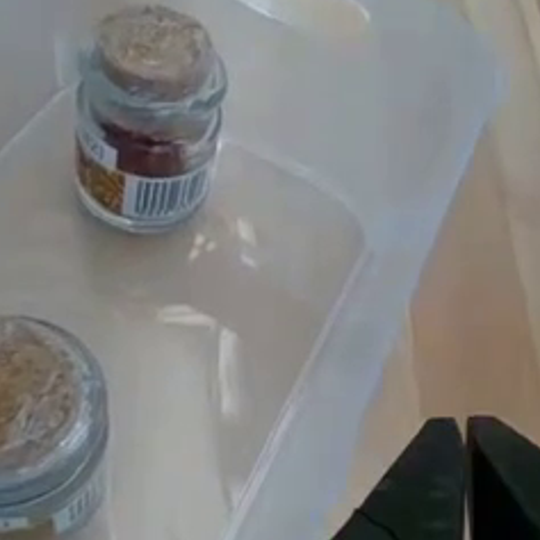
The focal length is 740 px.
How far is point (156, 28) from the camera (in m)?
0.20
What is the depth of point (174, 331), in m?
0.23
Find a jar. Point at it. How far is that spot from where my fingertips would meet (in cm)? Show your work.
Where the fingertips would meet: at (452, 459), depth ~ 10.9 cm
Jar: at (151, 71), depth ~ 19.3 cm
Forward = object depth - fingertip depth = 19.3 - 10.9 = 8.4 cm
Right of the fingertips ~ -7.1 cm
Down from the fingertips ~ -8.7 cm
Total distance = sqrt(forward**2 + right**2 + down**2) = sqrt(8.4**2 + (-7.1)**2 + (-8.7)**2) = 14.0 cm
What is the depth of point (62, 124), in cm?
25.0
